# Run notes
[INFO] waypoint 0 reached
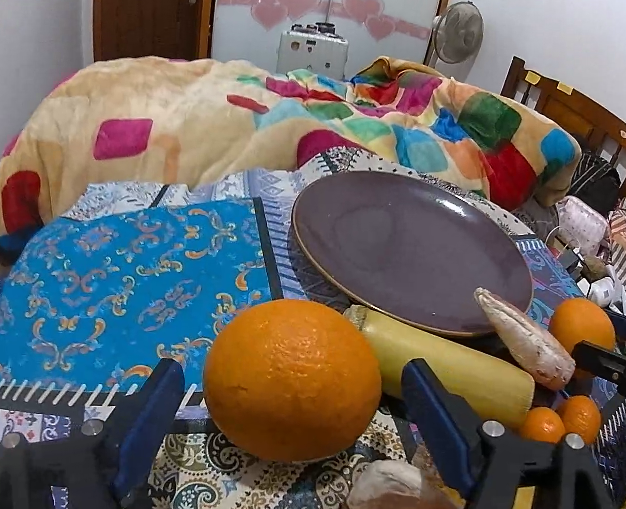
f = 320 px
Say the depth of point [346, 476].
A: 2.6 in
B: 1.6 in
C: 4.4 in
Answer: C: 4.4 in
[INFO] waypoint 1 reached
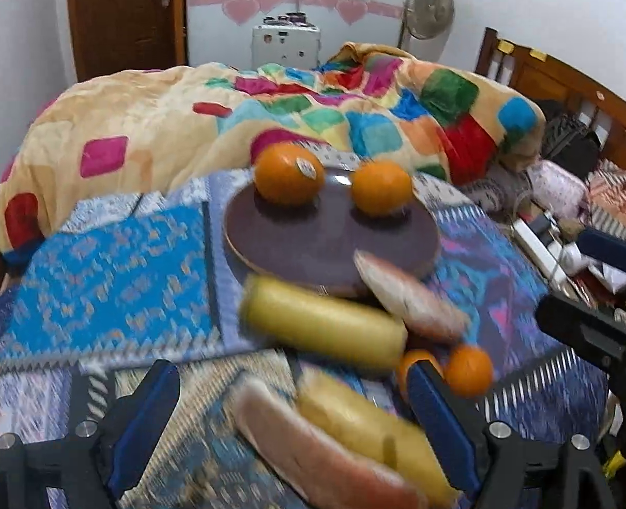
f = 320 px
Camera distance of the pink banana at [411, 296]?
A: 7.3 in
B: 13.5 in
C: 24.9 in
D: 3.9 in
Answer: A: 7.3 in
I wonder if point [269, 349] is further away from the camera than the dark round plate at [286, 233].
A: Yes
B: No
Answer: B: No
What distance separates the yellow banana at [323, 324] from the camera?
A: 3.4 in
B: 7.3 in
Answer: B: 7.3 in
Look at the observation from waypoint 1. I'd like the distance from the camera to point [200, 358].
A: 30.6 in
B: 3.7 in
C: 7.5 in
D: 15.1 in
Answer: C: 7.5 in
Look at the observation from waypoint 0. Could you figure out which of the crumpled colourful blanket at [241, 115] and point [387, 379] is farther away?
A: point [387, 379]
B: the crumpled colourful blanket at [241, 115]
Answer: B: the crumpled colourful blanket at [241, 115]
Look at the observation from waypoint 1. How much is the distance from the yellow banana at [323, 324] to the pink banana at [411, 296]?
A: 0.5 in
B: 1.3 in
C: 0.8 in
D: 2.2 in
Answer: D: 2.2 in
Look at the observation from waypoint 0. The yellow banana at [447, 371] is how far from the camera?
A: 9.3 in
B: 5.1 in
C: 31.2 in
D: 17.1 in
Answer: B: 5.1 in
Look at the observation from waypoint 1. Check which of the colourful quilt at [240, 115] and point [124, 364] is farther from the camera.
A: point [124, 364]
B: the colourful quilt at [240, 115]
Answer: B: the colourful quilt at [240, 115]
